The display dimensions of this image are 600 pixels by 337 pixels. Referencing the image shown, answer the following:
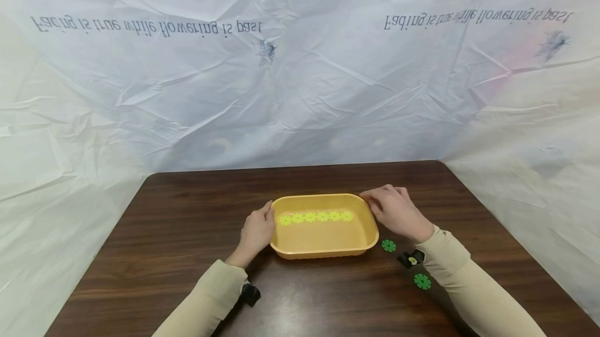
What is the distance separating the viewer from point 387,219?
424 mm

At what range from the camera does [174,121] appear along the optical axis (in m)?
0.534

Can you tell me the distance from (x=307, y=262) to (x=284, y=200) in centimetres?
17.4

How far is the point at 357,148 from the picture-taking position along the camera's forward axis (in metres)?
0.685

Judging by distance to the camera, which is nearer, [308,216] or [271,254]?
[271,254]

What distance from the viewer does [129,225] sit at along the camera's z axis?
561mm

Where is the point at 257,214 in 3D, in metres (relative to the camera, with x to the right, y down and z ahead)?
(-0.088, 0.112, 0.463)

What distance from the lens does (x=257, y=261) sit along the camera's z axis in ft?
1.616

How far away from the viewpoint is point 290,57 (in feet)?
1.520

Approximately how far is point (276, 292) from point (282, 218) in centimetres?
18.6

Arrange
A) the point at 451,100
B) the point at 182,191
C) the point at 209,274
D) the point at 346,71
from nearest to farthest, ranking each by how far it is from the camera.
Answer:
the point at 209,274
the point at 346,71
the point at 451,100
the point at 182,191

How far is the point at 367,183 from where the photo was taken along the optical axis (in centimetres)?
67.9

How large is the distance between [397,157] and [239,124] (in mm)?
530

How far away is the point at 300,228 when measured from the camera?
1.795 feet

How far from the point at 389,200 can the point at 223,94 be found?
0.436m

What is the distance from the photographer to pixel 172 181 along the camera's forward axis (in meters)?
0.688

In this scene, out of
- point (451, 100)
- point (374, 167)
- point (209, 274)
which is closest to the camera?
point (209, 274)

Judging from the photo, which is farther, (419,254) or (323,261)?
(323,261)

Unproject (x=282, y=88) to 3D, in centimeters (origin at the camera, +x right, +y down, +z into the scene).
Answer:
(-3.9, -20.7, 51.2)

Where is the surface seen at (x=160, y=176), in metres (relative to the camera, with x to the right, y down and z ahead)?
(-0.450, 0.035, 0.702)

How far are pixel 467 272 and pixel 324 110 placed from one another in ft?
1.477

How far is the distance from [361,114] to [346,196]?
9.73 inches

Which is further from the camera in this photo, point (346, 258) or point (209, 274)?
point (346, 258)
